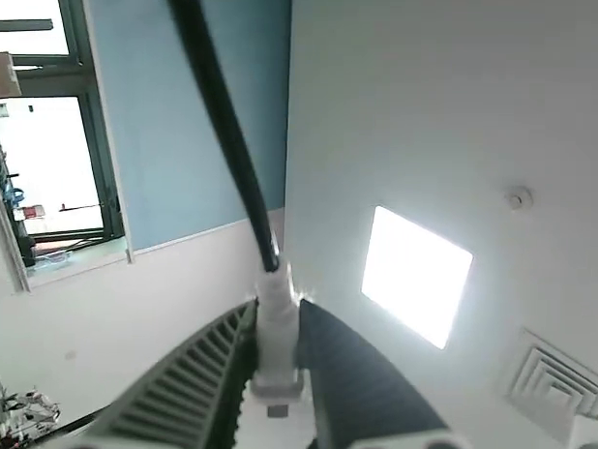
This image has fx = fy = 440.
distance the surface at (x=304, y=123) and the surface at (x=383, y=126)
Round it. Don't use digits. Fifty-seven centimetres
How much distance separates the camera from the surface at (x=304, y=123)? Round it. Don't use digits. Two hundred thirty-eight centimetres
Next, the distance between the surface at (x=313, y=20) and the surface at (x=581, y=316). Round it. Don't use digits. One hundred sixty-seven centimetres
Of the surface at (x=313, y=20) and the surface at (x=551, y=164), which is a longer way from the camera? The surface at (x=313, y=20)
